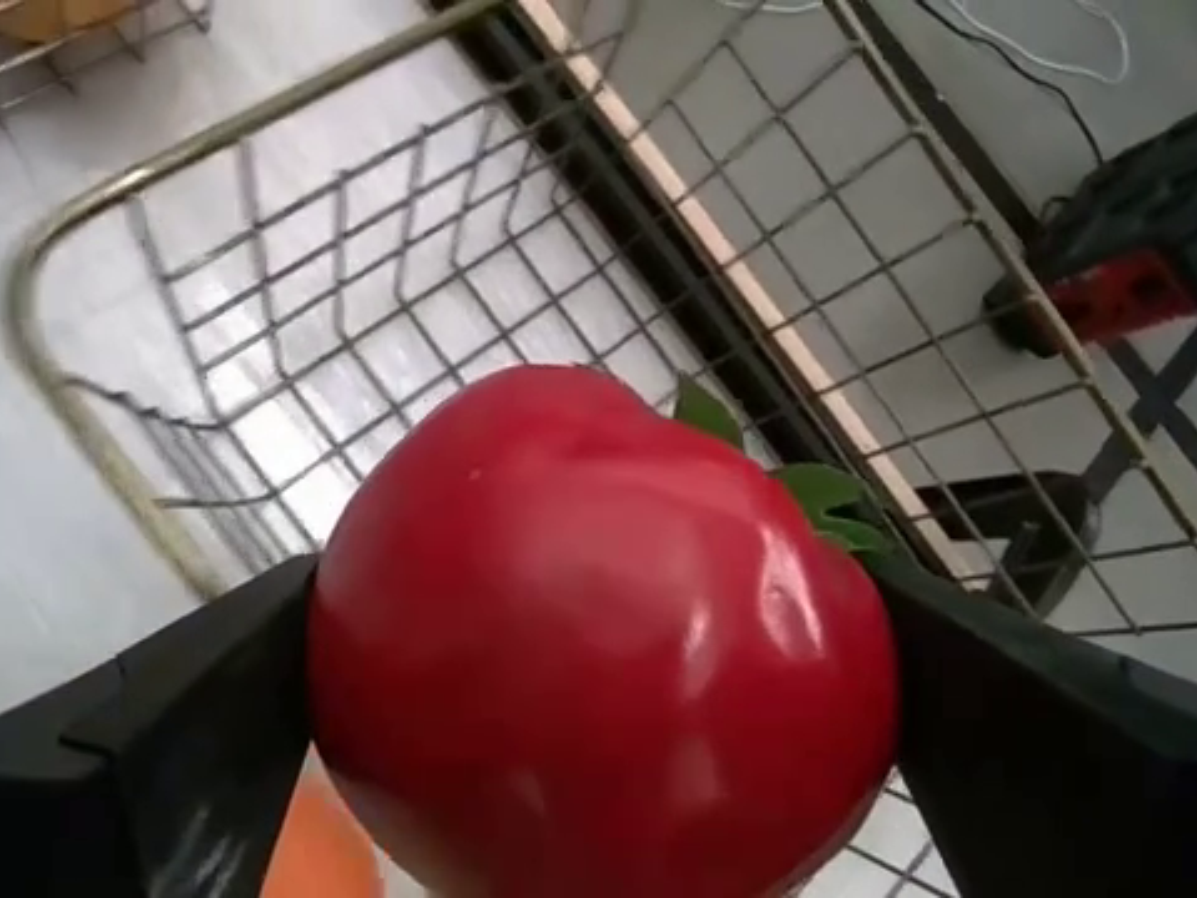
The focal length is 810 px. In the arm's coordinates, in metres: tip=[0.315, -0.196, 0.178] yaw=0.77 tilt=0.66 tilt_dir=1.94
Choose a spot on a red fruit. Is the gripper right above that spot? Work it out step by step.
Red fruit: pixel (597, 634)
Going straight down, the gripper lands at: (590, 590)
Offset right in the picture ≈ -0.009 m
Offset up in the picture ≈ -0.007 m
Picture right, in the arm's axes = (cos(yaw), sin(yaw)) = (cos(0.77), sin(0.77)) = (0.718, 0.696)
Picture up, in the arm's axes = (-sin(yaw), cos(yaw)) = (-0.696, 0.718)
Move = offset right * picture right + offset up * picture up = -0.009 * (0.718, 0.696) + (-0.007) * (-0.696, 0.718) = (-0.002, -0.011) m
Goal = tip + move = (0.315, -0.196) + (-0.002, -0.011) = (0.313, -0.207) m
Distance to move = sqrt((-0.002)^2 + (-0.011)^2) = 0.011 m
Lined up (within 0.02 m)? 0.011 < 0.02, so yes
